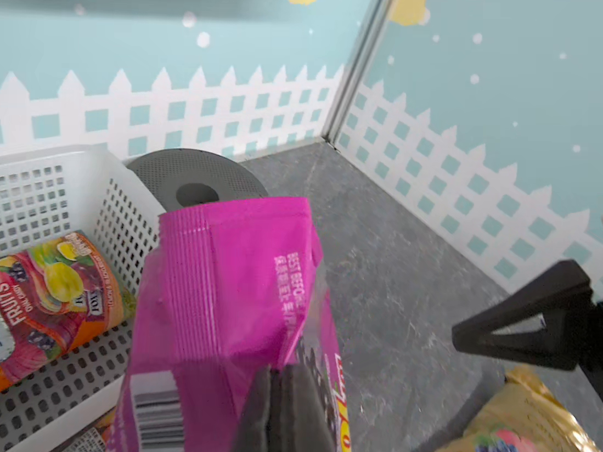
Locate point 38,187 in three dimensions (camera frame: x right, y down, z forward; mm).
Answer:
(-285, -40, 377)

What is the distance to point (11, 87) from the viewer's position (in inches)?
14.83

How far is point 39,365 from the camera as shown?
12.35 inches

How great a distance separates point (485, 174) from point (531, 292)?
52.8 cm

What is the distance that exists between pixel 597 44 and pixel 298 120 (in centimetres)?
50.8

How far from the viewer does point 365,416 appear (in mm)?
418

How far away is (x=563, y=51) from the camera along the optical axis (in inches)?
22.27

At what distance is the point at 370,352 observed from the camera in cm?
47.7

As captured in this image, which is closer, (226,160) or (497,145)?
(226,160)

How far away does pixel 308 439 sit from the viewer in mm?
73

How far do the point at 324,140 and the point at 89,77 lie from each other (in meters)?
0.569

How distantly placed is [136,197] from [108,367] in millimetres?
157

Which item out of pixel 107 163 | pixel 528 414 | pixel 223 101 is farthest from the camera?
pixel 223 101

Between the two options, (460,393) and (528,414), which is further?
(460,393)

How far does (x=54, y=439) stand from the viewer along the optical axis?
0.224 meters

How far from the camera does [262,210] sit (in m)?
0.101

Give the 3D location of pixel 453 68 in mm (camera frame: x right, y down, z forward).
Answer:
(281, -277, 679)

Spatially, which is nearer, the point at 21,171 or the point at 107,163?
the point at 21,171

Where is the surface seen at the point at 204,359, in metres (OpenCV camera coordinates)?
(-0.025, 0.031, 0.096)

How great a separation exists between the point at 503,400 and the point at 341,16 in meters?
0.626

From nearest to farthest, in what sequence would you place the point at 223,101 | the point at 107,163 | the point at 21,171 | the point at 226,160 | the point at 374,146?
the point at 21,171
the point at 107,163
the point at 226,160
the point at 223,101
the point at 374,146

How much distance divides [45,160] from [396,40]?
66.1cm

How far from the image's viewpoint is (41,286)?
1.159 feet
